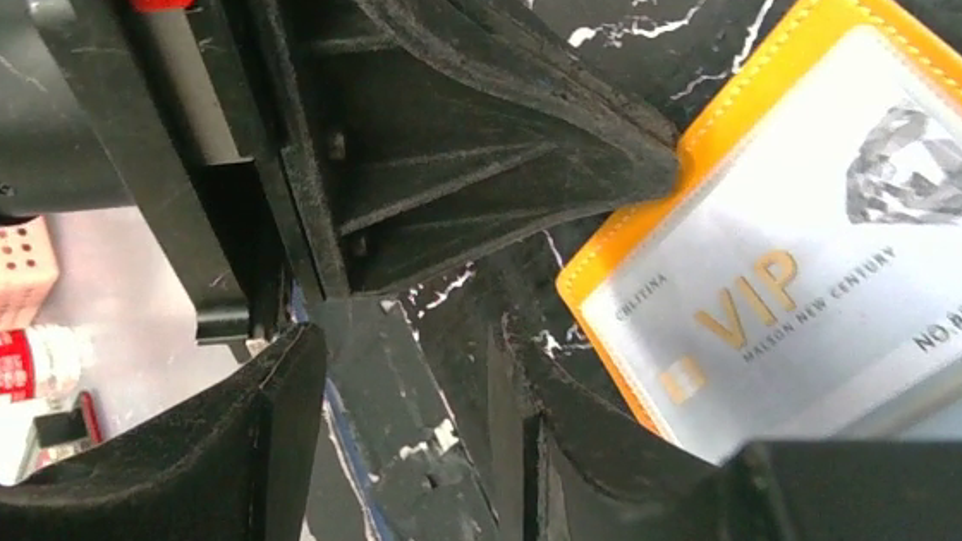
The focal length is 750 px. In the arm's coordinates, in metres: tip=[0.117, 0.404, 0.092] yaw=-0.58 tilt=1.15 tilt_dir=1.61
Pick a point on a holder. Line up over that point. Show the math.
Holder: pixel (809, 38)
Where the gripper would land: (606, 312)
Offset right in the picture ≈ 0.051 m
Offset up in the picture ≈ 0.060 m
Picture right, in the arm's axes = (cos(yaw), sin(yaw)) = (cos(-0.58), sin(-0.58)) = (0.836, -0.548)
Picture up, in the arm's axes = (-sin(yaw), cos(yaw)) = (0.548, 0.836)
Move = offset right × picture right + offset up × picture up = 0.051 × (0.836, -0.548) + 0.060 × (0.548, 0.836) = (0.076, 0.022) m
Goal = tip + move = (0.117, 0.404) + (0.076, 0.022) = (0.193, 0.426) m
Length of the move = √(0.076² + 0.022²) = 0.079 m
Lined up already (within 0.02 m)? 0.079 ≥ 0.02, so no
